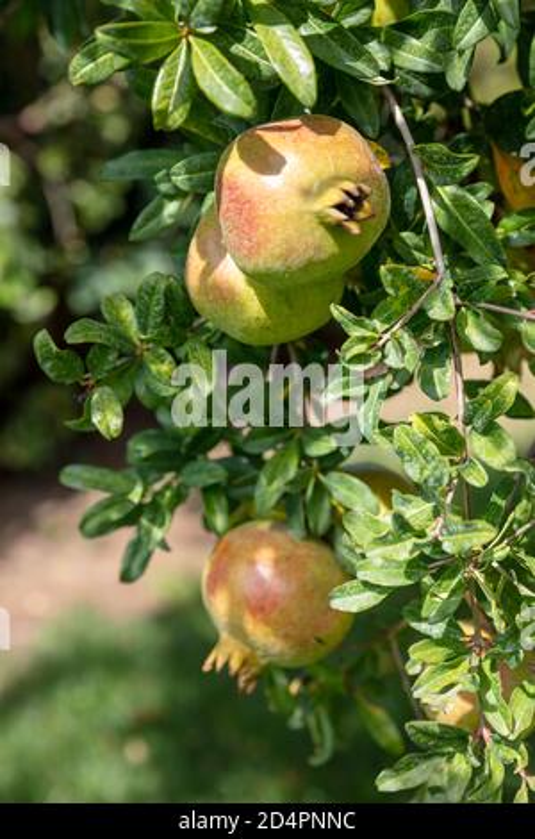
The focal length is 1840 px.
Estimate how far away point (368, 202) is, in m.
0.83
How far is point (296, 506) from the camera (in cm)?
102.6
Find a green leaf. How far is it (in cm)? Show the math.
Pixel: (173, 90)
Edge pixels: (164, 129), (184, 41)
Size in the image = sqrt((184 - 164)^2 + (129 - 41)^2) = 90 px
Actual size: about 4.0 cm
Distance from the camera = focal length * actual size / size in the image = 1840 * 4.0 / 90 = 81.8 cm
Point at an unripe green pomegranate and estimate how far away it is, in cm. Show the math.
Pixel: (300, 200)
Edge pixels: (227, 249), (371, 154)
Size in the image = sqrt((371 - 227)^2 + (249 - 154)^2) = 173 px
Actual size: about 7.7 cm
Distance from the camera = focal length * actual size / size in the image = 1840 * 7.7 / 173 = 81.9 cm
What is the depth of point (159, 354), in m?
0.94
